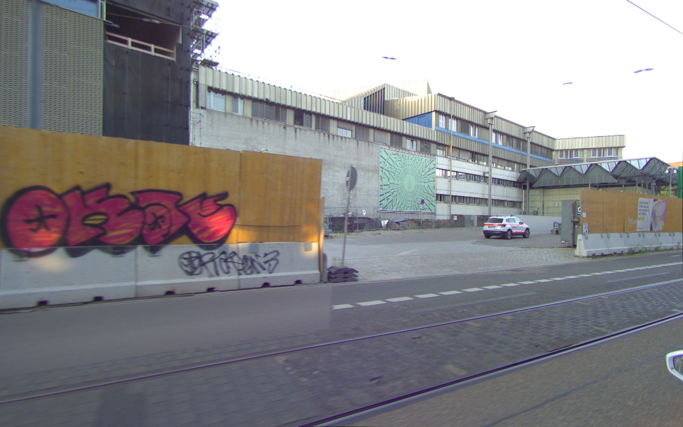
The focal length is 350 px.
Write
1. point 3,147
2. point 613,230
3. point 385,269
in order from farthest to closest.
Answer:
point 613,230 > point 385,269 > point 3,147

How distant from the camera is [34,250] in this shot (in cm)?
622

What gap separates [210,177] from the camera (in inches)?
297

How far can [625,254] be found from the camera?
16.1m

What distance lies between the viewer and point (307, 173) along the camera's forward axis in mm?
8648

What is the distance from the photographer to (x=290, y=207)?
848 centimetres

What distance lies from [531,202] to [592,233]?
42.8m

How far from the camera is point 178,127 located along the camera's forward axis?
78.6ft

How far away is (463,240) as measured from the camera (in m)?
22.1

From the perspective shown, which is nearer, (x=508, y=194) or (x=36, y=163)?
(x=36, y=163)

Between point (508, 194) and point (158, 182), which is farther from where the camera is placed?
point (508, 194)

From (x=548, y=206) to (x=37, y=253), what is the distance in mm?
60683

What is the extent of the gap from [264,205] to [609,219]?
1802 cm

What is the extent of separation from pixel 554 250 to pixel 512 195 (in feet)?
137

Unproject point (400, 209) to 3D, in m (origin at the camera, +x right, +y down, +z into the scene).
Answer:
(6.16, -0.72, 38.54)

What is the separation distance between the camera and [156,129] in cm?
2327

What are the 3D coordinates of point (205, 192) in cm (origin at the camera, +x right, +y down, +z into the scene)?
(-298, -48, 751)

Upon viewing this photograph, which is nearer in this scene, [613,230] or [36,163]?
[36,163]

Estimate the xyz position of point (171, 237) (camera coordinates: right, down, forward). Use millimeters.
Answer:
(-3563, 427, 7232)

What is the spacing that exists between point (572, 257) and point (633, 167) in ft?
131

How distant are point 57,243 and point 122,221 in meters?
1.07

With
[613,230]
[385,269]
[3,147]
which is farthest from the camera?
[613,230]

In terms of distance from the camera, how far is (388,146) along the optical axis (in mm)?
37195
